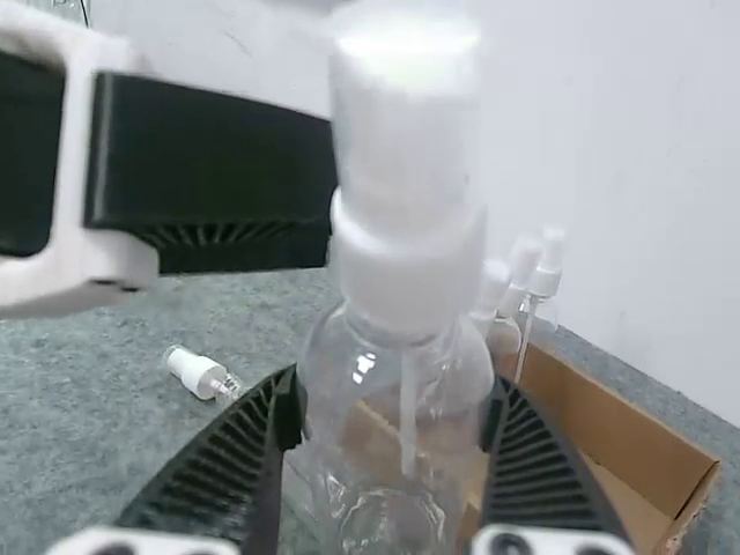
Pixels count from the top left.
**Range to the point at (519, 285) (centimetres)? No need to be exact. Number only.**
27

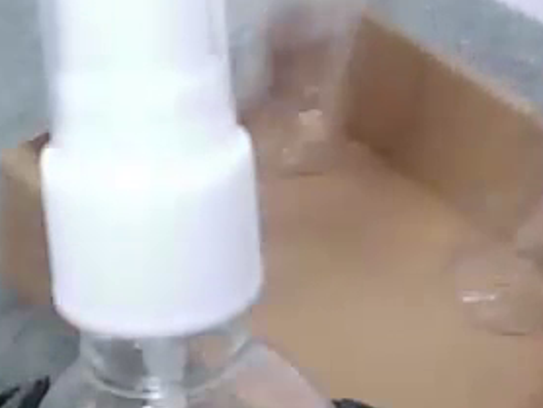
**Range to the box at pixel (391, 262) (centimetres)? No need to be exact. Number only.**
32

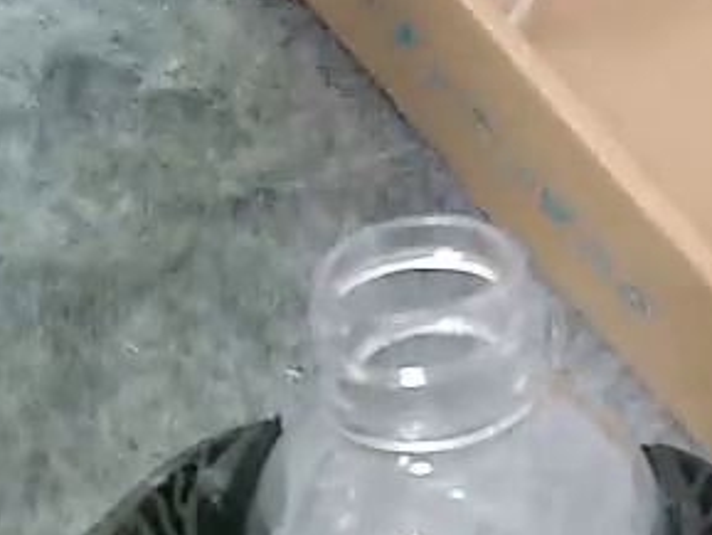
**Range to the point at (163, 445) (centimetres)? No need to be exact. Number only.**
22

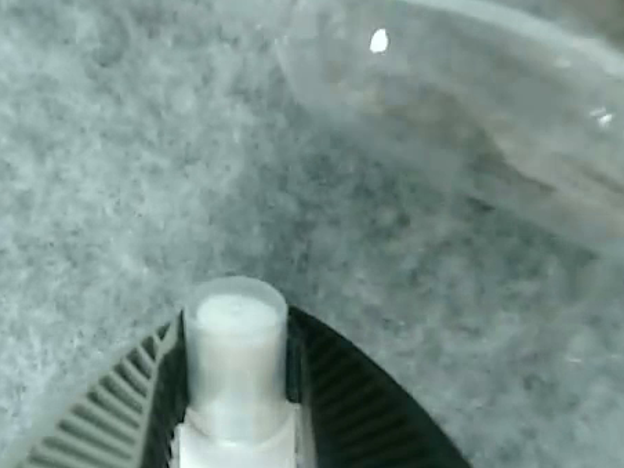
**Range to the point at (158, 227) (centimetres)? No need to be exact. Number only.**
13

